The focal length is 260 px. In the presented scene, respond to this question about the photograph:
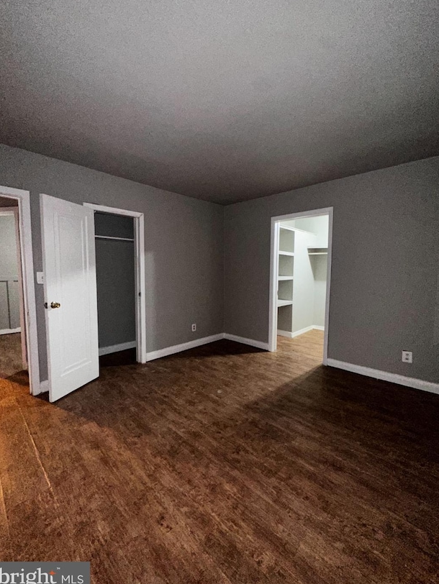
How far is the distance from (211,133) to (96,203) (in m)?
1.77

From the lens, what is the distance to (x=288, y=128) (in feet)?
7.06

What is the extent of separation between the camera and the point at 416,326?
3.01 meters

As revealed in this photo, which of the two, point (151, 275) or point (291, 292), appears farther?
point (291, 292)

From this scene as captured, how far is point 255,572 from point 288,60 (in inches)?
102

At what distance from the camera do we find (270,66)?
150 cm

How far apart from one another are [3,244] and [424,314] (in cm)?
727

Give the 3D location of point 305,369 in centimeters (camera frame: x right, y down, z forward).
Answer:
(119, 106, 363)

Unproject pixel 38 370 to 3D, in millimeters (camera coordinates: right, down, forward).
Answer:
(-1966, 846, 2888)

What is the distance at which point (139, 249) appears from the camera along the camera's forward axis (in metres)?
3.67

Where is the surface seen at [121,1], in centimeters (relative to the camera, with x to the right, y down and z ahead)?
(-43, -127, 113)

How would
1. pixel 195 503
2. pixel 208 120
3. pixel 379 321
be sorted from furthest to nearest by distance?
pixel 379 321 > pixel 208 120 > pixel 195 503

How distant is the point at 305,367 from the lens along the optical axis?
12.1ft

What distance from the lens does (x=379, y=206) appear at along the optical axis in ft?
10.4

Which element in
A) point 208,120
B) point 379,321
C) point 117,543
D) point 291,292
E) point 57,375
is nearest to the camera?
point 117,543

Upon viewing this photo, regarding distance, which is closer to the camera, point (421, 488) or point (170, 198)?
point (421, 488)

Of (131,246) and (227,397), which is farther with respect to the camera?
(131,246)

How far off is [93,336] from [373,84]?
3480 mm

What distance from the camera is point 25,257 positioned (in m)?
2.74

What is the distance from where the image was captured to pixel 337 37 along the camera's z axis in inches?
51.3

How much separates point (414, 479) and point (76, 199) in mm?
3985

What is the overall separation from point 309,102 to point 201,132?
0.89 m

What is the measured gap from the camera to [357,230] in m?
3.37
